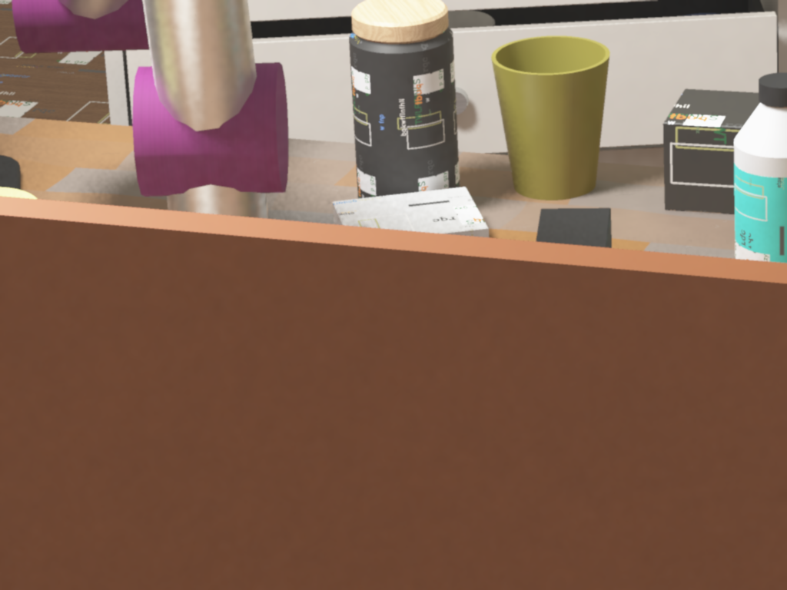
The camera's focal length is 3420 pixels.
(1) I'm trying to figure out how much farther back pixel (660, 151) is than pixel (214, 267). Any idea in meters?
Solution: 2.06 meters.
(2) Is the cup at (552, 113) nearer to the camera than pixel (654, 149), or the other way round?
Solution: The closer one is the cup at (552, 113).
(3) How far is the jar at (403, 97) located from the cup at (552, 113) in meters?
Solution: Around 0.11 meters, point to point.
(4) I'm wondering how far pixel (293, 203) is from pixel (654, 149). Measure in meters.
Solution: Around 1.11 meters, point to point.
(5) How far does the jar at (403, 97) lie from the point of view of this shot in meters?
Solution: 2.32 meters, roughly.
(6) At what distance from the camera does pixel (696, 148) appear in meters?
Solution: Close to 2.33 meters.
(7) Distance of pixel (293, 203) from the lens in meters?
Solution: 2.41 meters.
